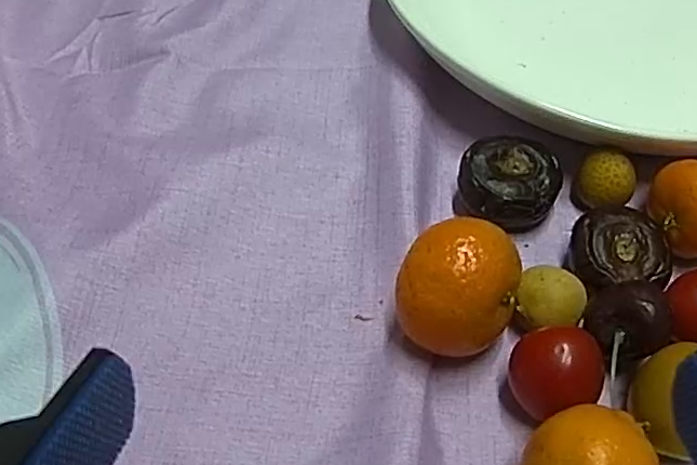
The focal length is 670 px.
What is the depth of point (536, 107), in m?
0.26
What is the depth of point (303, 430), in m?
0.20
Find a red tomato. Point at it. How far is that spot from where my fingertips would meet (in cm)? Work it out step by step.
Where the fingertips would meet: at (398, 336), depth ≈ 13.1 cm
Red tomato: at (552, 367), depth ≈ 19.2 cm
Ahead = object depth - fingertip depth = 19.2 - 13.1 = 6.1 cm
Right of the fingertips ≈ 4.7 cm
Down from the fingertips ≈ 2.7 cm
Total distance = √(ahead² + right² + down²) = √(6.1² + 4.7² + 2.7²) = 8.2 cm
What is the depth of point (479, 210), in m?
0.25
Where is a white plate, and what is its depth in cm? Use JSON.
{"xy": [601, 11], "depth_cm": 35.6}
